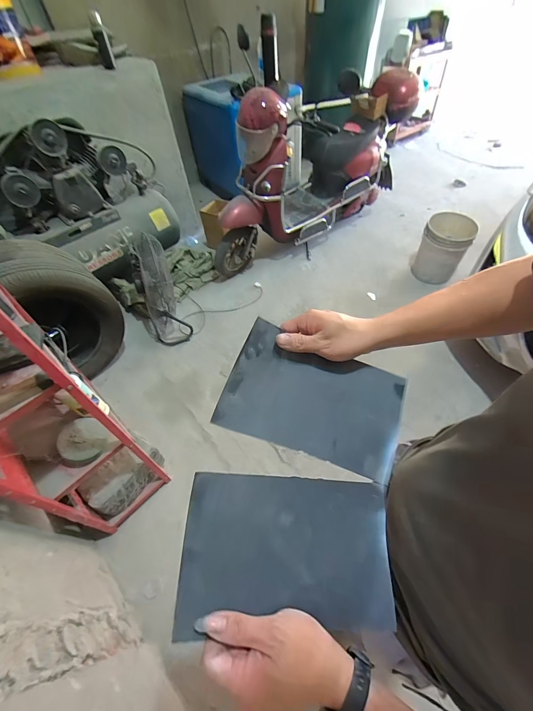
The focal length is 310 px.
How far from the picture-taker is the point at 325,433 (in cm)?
36.8

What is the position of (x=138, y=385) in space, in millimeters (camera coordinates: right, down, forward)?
(-682, 157, 1627)

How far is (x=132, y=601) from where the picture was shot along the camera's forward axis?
1089 millimetres

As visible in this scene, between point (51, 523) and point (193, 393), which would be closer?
point (51, 523)

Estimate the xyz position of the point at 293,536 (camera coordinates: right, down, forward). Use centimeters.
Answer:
(2.9, 19.4, 32.9)

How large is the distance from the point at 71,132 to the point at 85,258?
0.61m

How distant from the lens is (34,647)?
67.3cm

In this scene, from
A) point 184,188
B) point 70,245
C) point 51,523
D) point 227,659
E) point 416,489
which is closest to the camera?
point 227,659

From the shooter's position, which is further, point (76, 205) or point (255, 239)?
point (255, 239)

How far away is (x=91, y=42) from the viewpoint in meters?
1.53

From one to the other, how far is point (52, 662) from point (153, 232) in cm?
192.7

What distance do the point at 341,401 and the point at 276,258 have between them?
2.02 meters

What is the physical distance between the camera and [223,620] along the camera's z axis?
280 mm

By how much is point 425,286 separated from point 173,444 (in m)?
1.81

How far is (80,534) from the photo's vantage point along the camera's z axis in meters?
1.19

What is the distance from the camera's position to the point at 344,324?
0.37 meters

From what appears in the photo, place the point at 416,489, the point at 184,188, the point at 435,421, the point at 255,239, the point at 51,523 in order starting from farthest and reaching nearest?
the point at 184,188, the point at 255,239, the point at 435,421, the point at 51,523, the point at 416,489

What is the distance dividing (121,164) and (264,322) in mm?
1759

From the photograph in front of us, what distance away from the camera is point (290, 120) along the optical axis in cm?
154.9

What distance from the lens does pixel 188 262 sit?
212.0cm

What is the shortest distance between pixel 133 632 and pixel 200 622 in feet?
3.52

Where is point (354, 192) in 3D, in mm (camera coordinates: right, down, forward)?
(621, -1145, 2154)

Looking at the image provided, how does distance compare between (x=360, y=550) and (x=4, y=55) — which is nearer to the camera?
(x=360, y=550)
